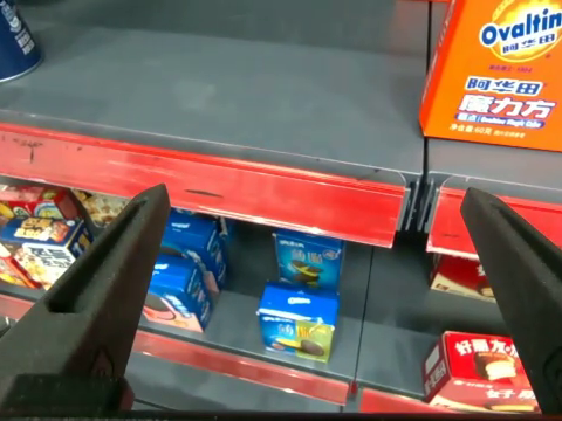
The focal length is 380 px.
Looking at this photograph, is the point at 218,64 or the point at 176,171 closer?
the point at 176,171

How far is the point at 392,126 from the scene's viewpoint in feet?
0.836

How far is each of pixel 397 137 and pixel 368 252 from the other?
433 mm

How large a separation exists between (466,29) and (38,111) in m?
0.285

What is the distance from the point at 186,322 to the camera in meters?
0.561

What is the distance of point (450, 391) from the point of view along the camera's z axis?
1.476 feet

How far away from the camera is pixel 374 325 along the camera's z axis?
58.1 cm

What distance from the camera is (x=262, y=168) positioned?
23.9 centimetres

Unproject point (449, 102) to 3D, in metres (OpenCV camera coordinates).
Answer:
(0.098, -0.063, 0.221)

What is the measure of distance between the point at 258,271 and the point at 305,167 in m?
0.421

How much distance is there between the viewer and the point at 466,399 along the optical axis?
0.456m

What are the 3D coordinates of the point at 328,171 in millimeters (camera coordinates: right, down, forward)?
(29, -24, 238)

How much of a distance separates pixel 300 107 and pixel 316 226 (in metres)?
0.088

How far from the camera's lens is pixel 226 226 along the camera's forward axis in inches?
23.92

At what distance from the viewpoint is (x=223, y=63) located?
12.36 inches

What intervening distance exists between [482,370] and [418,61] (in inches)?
13.56

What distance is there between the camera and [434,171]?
229mm

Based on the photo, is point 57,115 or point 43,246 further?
point 43,246

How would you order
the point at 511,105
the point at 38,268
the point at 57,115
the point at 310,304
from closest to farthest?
the point at 511,105
the point at 57,115
the point at 310,304
the point at 38,268

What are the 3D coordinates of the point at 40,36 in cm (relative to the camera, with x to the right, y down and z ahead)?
(-22.3, -16.1, 35.9)

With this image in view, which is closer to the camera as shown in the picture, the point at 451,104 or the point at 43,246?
the point at 451,104

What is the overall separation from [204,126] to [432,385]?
436 millimetres

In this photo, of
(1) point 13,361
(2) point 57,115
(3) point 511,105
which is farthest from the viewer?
(2) point 57,115
